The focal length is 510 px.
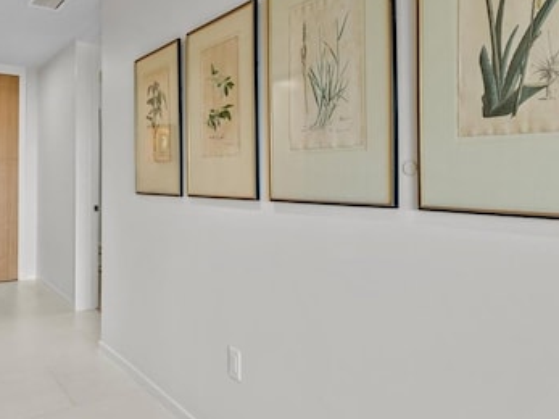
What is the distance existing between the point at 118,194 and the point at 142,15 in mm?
1072

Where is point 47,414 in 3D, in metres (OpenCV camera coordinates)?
(-1.13, 1.00, 2.39)

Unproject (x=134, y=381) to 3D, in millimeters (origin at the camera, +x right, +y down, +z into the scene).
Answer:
(-824, 963, 2832)

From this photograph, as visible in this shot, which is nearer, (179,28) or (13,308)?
(179,28)

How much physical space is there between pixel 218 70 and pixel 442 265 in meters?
1.21

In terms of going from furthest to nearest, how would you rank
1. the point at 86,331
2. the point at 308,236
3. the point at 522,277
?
the point at 86,331, the point at 308,236, the point at 522,277

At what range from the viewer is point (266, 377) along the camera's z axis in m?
1.93

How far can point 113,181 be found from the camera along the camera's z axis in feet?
10.1

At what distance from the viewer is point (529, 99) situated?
118 centimetres

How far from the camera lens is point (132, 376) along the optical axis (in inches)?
113

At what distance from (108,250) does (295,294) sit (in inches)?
68.7

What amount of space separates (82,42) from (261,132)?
9.69ft

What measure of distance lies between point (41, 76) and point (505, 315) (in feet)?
16.8

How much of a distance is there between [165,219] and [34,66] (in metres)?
3.57

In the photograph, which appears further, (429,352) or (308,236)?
(308,236)

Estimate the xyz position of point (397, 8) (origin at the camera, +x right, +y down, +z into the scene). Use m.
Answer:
(0.32, -0.56, 1.43)

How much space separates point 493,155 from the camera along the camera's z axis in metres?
1.25

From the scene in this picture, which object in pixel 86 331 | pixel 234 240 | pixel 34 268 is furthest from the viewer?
pixel 34 268

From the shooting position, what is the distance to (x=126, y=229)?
2908mm

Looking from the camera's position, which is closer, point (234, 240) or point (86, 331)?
point (234, 240)

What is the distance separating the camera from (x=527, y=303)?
1233 mm

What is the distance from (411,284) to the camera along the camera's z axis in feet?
4.77

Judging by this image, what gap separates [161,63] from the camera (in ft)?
8.15
